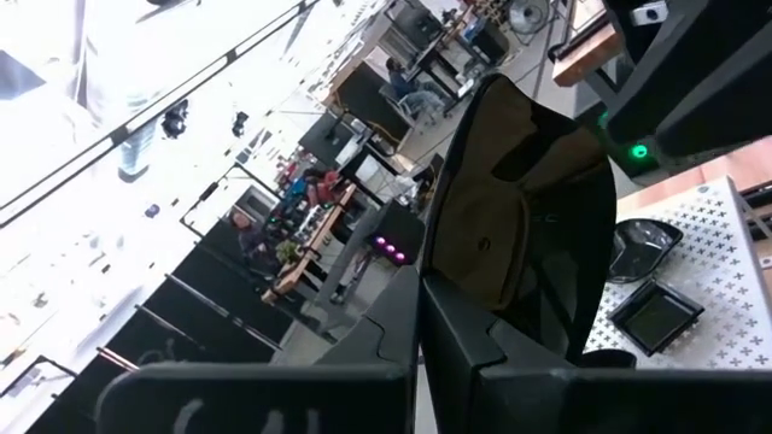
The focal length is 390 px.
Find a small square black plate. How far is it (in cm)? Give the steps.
Pixel: (658, 312)
Edges: (630, 338), (680, 293)
Size in the image = √((680 - 630)² + (338 - 293)²) = 67 px
True size ≈ 6.1 cm
Distance = focal length × true size / size in the image = 390 × 6.1 / 67 = 35.5 cm
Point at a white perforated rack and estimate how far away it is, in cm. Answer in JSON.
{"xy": [712, 270], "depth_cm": 36.2}
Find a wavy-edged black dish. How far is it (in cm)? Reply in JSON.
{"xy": [647, 236], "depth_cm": 41.5}
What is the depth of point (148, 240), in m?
4.489
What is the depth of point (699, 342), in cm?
33.2
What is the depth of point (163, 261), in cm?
466.5
